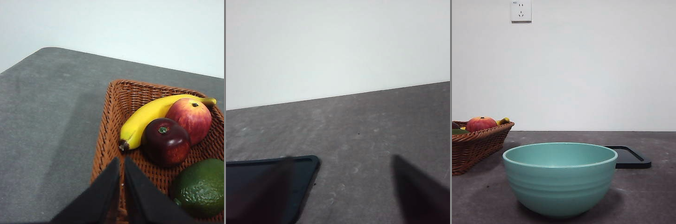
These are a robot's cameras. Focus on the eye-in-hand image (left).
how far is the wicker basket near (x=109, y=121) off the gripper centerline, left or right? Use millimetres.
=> 18 millimetres to the left
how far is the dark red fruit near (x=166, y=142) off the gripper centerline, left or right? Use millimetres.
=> 54 millimetres to the right
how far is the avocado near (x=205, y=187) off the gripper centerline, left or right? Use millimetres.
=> 85 millimetres to the right
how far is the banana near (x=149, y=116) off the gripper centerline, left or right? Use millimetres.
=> 42 millimetres to the right
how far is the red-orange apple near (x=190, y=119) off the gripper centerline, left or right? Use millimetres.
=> 101 millimetres to the right
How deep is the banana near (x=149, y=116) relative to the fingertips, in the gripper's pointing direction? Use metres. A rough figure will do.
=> 0.20 metres
